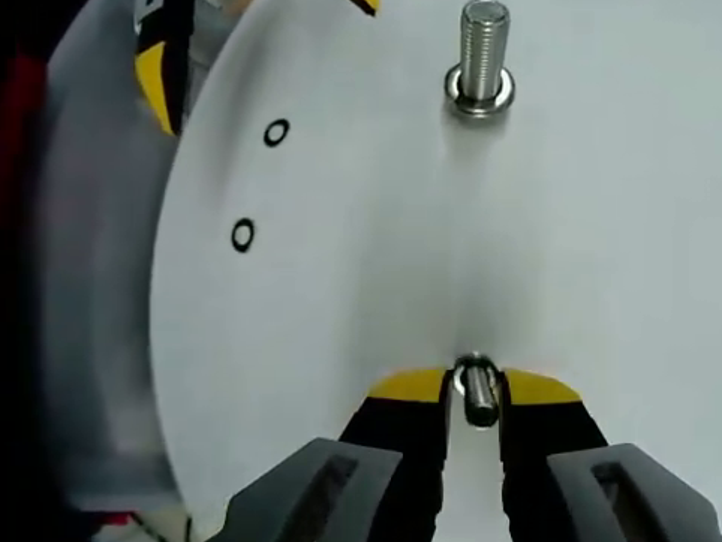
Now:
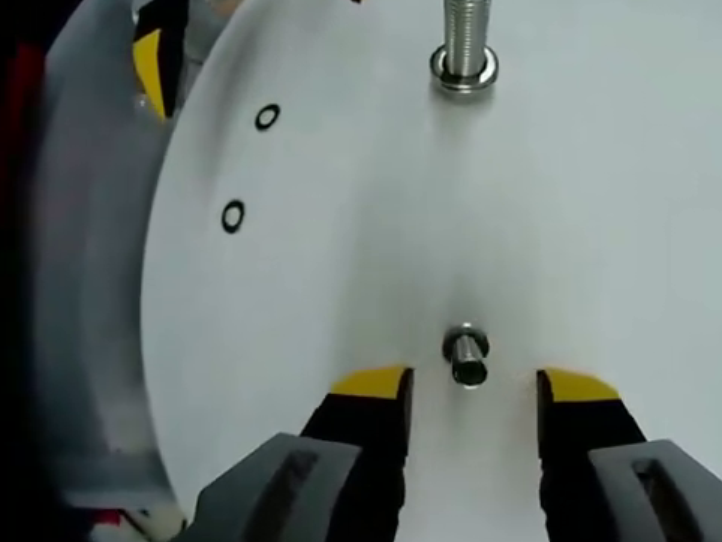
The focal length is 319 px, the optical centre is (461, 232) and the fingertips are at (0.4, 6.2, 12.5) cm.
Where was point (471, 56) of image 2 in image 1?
[487, 80]
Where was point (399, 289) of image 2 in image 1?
[410, 308]
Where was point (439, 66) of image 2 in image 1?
[454, 88]
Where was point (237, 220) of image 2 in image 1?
[247, 239]
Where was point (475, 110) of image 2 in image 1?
[490, 133]
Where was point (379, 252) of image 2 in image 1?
[391, 273]
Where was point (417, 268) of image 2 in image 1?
[428, 288]
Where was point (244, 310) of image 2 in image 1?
[256, 328]
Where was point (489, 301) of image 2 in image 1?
[497, 317]
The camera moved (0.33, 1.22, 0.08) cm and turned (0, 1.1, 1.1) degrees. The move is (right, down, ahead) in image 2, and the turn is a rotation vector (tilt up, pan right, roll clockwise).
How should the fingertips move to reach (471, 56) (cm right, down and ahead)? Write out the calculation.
Same point in image 1: (487, 80)
Lens distortion: too large to triangulate
Depth ≈ 13.2 cm
Right of the camera ≈ 0.4 cm
Down from the camera ≈ -8.2 cm
Offset = (right, down, depth) - fingertips = (0.4, -8.2, 13.2) - (0.4, 6.2, 12.5) = (0.0, -14.4, 0.7) cm
Between the fingers? no
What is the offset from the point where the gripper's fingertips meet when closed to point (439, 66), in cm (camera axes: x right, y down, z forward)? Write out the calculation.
Same point in image 1: (454, 88)
Lens distortion: too large to triangulate
Depth ≈ 14.8 cm
Right of the camera ≈ -1.1 cm
Down from the camera ≈ -8.6 cm
Offset = (right, down, depth) - fingertips = (-1.1, -8.6, 14.8) - (0.4, 6.2, 12.5) = (-1.5, -14.8, 2.3) cm
Between the fingers? no
